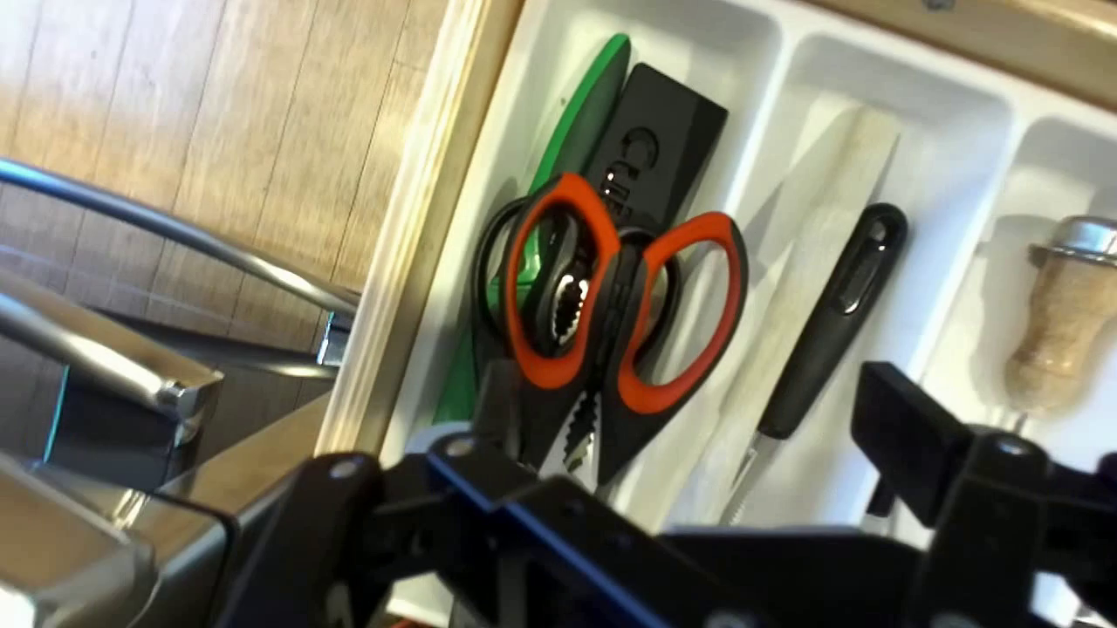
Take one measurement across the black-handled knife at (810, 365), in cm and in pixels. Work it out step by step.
True size ≈ 1.8 cm
Edges: (790, 355), (830, 375)
Apparent size = √((830 − 790)² + (375 − 355)²) = 45 px
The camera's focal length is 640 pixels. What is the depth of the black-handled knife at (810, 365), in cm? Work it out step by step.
Distance = focal length × true size / apparent size = 640 × 1.8 / 45 = 25.6 cm
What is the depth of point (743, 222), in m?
0.261
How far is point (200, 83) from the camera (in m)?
1.064
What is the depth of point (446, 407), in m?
0.266
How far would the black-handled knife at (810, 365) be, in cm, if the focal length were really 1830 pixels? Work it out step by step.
Distance = focal length × true size / apparent size = 1830 × 1.8 / 45 = 73.2 cm
